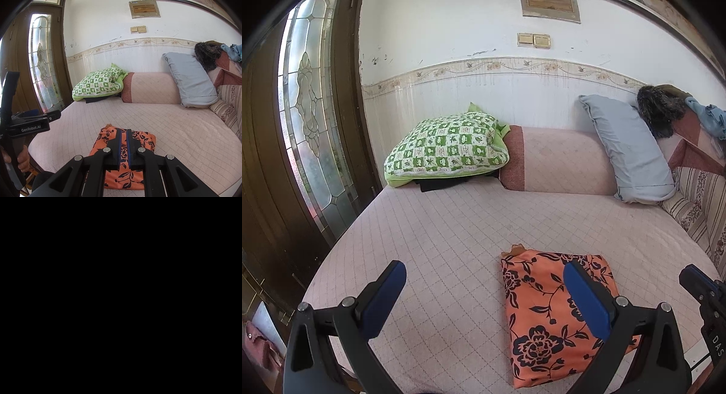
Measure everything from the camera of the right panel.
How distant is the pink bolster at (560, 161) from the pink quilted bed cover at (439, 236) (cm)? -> Approximately 55.8 centimetres.
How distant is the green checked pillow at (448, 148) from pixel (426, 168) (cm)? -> Approximately 11.3 centimetres.
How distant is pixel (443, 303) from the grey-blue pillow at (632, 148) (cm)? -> Approximately 86.2 centimetres.
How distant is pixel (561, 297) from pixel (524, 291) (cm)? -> Approximately 7.2 centimetres.
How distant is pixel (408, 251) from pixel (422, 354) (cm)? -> Approximately 28.9 centimetres.
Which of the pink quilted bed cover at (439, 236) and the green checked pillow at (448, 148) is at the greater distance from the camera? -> That's the green checked pillow.
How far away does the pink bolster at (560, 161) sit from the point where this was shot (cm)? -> It's about 70.6 centimetres away.
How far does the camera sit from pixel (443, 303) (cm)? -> About 34.3 centimetres from the camera.
